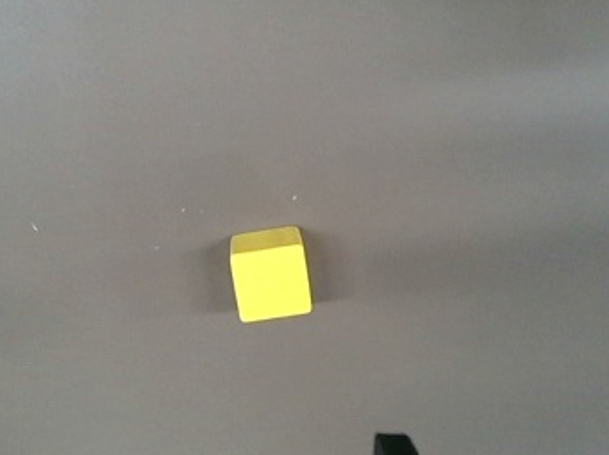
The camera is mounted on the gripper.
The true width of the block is 0.05 meters.
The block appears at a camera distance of 0.46 meters.
